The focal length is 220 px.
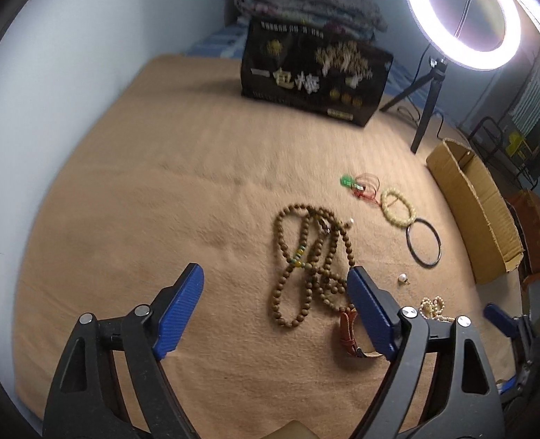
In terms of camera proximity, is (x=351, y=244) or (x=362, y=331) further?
(x=351, y=244)

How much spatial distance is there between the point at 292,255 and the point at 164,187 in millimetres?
155

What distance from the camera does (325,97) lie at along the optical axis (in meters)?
0.301

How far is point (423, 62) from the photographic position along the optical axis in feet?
3.279

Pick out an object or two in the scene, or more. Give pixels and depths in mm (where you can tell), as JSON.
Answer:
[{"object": "tripod", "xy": [433, 94], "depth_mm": 263}, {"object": "black printed bag", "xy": [314, 81], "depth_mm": 285}, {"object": "tan blanket", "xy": [168, 199], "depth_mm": 210}, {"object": "pale wall", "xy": [45, 95]}, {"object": "long brown bead necklace", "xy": [307, 259]}]

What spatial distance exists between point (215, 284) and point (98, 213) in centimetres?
15.9

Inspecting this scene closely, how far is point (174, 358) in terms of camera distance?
0.141 metres

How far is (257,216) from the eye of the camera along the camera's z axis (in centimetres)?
21.6

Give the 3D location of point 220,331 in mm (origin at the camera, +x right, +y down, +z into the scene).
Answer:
(-41, 94, 161)

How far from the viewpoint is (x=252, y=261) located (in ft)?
0.636

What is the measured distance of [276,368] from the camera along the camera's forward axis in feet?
0.495

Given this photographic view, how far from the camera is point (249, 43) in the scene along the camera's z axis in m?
0.249

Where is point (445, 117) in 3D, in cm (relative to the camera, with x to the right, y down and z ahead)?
(66.4, -37.6, 53.8)

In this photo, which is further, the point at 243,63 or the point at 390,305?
the point at 243,63

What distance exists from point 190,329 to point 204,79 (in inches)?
16.22

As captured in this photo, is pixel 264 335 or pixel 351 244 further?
pixel 351 244

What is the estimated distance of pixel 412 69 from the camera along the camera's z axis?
1.085 metres

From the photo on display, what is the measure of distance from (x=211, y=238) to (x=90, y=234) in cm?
14.2
